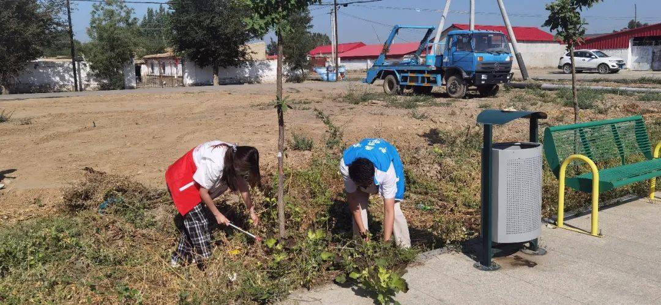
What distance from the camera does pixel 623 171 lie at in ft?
19.8

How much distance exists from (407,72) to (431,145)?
1160 centimetres

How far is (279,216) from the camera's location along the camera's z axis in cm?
473

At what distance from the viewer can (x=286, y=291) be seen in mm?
4035

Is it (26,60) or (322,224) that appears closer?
(322,224)

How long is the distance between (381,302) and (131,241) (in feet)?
8.19

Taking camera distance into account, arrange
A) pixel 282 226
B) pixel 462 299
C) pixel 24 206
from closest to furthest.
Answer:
1. pixel 462 299
2. pixel 282 226
3. pixel 24 206

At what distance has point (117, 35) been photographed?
34969 mm

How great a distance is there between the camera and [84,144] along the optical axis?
35.4ft

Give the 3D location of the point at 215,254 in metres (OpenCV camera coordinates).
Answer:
(-0.96, 0.85, 4.69)

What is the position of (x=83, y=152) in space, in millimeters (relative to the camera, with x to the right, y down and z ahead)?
(-4375, 5, 9930)

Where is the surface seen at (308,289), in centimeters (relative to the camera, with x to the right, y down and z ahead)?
(-16, 101, 413)

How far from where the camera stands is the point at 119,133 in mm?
12000

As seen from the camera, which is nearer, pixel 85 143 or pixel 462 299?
pixel 462 299

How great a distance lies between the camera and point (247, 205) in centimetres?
481

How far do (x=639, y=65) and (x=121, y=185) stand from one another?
46543mm

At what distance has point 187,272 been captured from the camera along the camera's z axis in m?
4.43

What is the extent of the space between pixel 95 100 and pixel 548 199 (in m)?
20.1

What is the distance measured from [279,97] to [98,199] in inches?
106

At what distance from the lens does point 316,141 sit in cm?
983

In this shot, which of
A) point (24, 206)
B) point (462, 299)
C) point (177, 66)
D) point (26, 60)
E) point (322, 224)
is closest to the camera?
point (462, 299)

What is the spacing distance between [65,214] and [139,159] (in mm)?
3354
